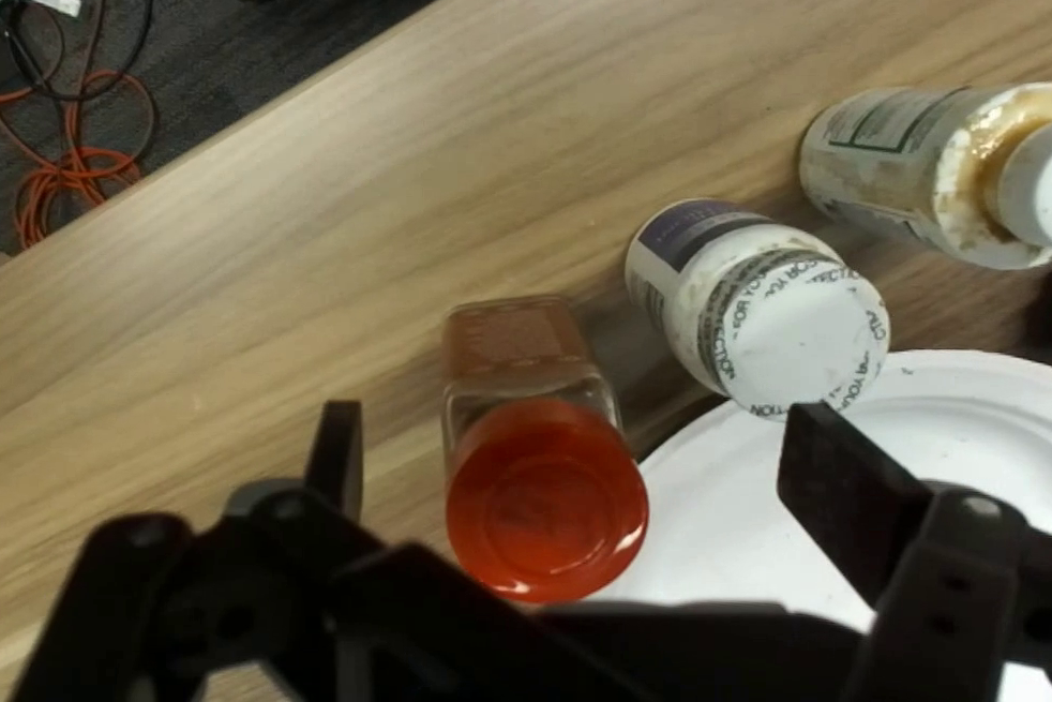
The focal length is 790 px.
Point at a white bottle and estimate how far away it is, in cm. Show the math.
Location: (963, 169)
Edges: (953, 90), (953, 256)
Size in pixels = 256 - 90 = 166 px
Actual size ~ 4.0 cm
Distance from the camera = focal length * actual size / size in pixels = 790 * 4.0 / 166 = 19.0 cm
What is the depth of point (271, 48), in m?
1.265
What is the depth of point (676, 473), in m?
0.259
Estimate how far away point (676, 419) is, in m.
0.275
